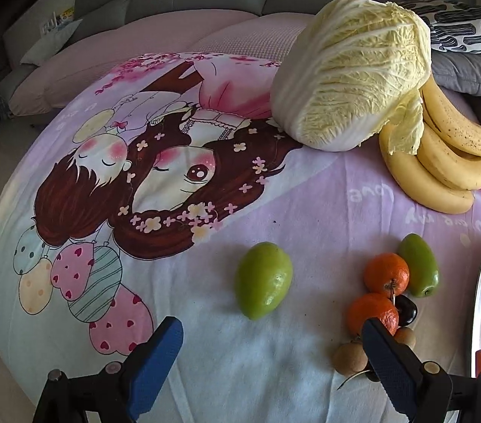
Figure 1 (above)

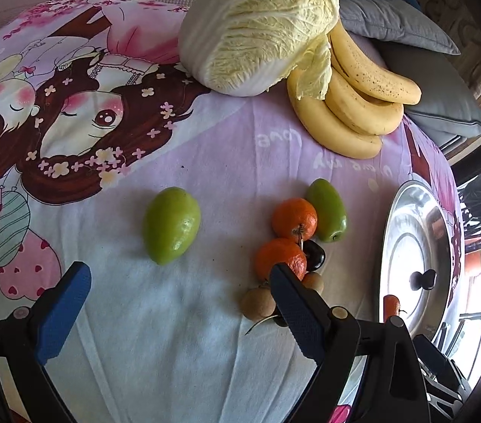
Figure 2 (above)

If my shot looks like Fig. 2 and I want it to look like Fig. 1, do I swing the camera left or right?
left
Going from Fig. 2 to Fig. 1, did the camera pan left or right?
left
